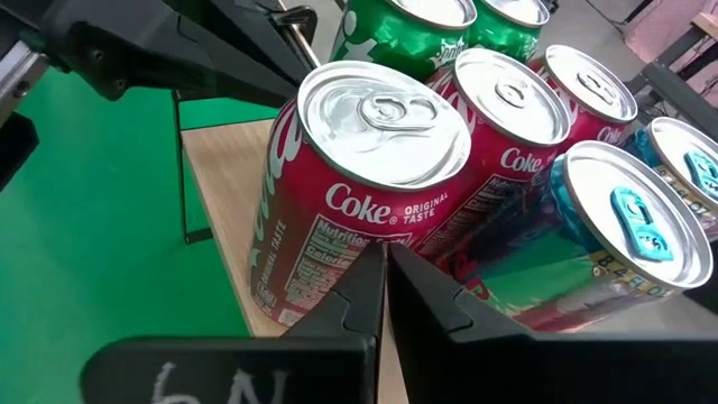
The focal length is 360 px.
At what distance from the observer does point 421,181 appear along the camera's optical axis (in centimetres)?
10.0

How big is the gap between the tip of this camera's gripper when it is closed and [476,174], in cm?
5.5

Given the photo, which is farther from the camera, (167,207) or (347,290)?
(167,207)

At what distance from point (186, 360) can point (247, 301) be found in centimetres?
16.3

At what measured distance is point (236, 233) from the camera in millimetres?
205

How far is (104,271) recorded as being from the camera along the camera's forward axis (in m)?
0.303

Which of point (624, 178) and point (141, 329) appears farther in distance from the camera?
point (141, 329)

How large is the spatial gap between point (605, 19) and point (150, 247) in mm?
4886

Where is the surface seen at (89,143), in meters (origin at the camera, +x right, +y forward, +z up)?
(-0.269, 0.362, 0.056)

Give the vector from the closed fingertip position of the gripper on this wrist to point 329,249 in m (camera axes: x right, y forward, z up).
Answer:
(-0.019, 0.006, 0.003)

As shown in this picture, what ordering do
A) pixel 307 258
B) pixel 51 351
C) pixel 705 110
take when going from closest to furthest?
pixel 307 258 → pixel 51 351 → pixel 705 110

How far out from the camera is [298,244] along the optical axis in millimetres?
119

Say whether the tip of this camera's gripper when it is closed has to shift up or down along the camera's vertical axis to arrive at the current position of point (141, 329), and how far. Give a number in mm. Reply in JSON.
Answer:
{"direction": "down", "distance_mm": 86}

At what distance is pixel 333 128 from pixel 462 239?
8.5 centimetres

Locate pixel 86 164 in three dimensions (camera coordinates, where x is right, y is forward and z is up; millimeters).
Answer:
(-262, 350, 34)

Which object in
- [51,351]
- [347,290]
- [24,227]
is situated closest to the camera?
[347,290]

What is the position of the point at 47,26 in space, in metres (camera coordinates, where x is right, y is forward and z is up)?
(-0.082, 0.096, 0.046)

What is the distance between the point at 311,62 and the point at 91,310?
1.323ft

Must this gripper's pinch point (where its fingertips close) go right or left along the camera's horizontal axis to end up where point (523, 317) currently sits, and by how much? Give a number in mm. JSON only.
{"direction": "right", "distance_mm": 49}

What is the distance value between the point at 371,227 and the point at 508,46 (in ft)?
0.504

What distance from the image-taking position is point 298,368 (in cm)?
3.4

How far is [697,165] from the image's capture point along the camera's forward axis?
140mm

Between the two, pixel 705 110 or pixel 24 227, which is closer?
pixel 24 227

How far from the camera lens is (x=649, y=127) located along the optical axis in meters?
0.149

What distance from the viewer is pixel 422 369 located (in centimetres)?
7.1

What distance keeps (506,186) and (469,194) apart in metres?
0.014

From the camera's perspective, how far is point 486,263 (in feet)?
0.440
